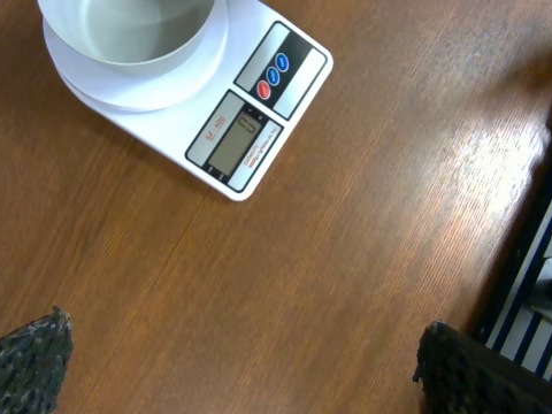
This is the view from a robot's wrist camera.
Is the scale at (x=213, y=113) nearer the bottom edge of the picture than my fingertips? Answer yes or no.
No.
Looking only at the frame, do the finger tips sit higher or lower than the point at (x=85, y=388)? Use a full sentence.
The finger tips are higher in the frame.
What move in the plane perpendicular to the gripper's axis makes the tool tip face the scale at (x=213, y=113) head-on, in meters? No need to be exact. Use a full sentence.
To point right at the scale, I need to shift 0.03m to the left and 0.01m up.
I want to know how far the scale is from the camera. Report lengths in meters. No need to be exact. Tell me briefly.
The scale has a depth from the camera of 0.30m.
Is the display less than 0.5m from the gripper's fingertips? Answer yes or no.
Yes.
